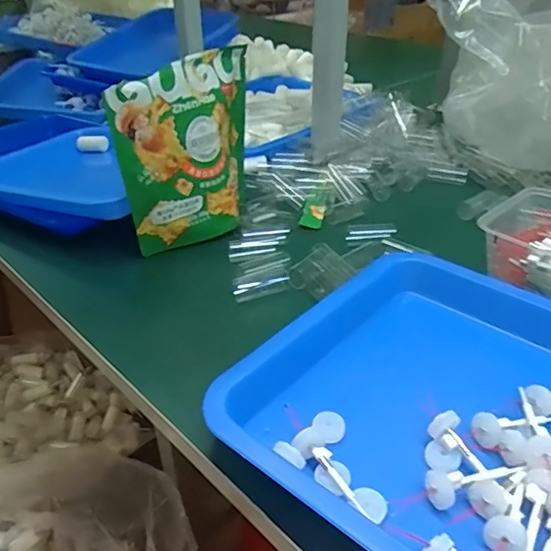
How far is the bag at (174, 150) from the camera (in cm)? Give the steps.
Opposite edges: (174, 61), (174, 248)
True size ≈ 18.5 cm
Size in pixels = 248 - 61 = 187 px
Focal length ≈ 540 px
Depth = focal length · true size / size in pixels = 540 · 18.5 / 187 = 53.4 cm
